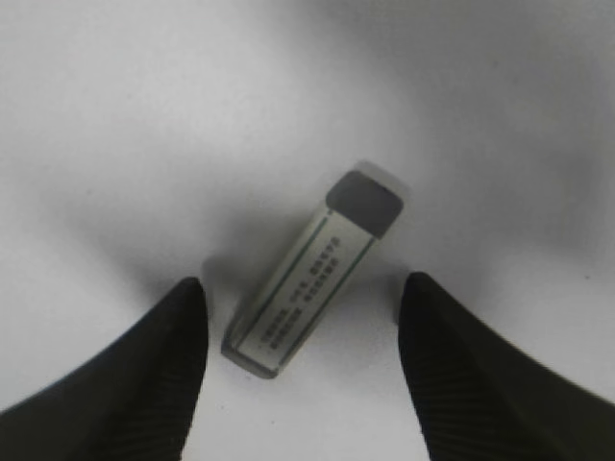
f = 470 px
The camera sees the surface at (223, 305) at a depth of 12 cm.
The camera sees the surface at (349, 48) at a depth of 10 cm.
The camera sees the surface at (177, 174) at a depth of 11 cm.
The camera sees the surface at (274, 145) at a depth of 11 cm.
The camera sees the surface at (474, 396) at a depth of 8 cm.
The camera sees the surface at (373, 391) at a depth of 13 cm.
